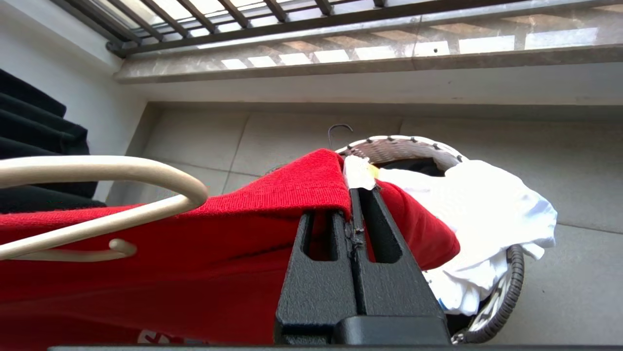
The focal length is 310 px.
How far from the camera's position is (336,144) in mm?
1047

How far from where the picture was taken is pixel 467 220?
446mm

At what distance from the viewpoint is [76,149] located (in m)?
0.678

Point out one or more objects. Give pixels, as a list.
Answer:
- basket (506, 292)

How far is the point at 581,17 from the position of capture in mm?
525

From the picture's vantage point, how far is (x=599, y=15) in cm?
51.4

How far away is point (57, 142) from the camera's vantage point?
2.075ft

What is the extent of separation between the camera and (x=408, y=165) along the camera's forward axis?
0.581 m
